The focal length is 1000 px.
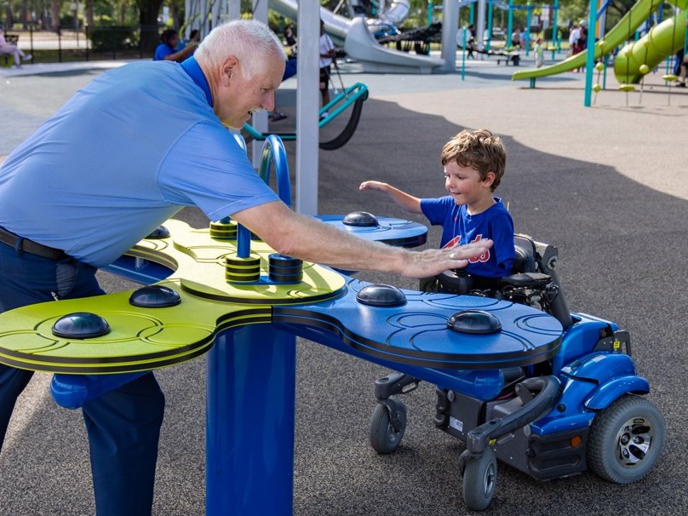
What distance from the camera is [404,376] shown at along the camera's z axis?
3.98 metres

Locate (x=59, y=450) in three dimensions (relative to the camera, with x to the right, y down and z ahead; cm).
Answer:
(-116, 79, 405)

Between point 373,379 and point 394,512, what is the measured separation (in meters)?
1.39

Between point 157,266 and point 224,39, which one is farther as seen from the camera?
point 157,266

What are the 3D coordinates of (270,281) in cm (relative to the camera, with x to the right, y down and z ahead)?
(-24, 8, 322)

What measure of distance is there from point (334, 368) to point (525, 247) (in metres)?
1.46

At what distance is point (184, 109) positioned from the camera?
2662 mm

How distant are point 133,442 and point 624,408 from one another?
187 cm

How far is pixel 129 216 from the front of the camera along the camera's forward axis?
2815mm

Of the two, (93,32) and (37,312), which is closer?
(37,312)

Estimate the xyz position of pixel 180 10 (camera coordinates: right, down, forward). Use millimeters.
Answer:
(-8793, -13268, 53371)

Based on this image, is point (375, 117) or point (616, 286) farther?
point (375, 117)

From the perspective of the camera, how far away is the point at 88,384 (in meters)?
2.45

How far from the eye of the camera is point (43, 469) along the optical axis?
3879 millimetres

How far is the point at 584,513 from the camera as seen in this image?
140 inches

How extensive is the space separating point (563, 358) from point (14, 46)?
30220mm

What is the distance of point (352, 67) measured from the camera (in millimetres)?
33057

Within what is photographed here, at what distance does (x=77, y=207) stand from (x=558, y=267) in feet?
15.8

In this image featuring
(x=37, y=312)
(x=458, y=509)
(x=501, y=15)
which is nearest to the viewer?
(x=37, y=312)

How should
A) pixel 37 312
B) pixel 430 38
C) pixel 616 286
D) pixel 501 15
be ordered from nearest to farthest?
pixel 37 312, pixel 616 286, pixel 430 38, pixel 501 15

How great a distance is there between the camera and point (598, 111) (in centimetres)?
1899

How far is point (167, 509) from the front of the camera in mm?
3583

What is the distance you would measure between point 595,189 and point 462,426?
6935 millimetres
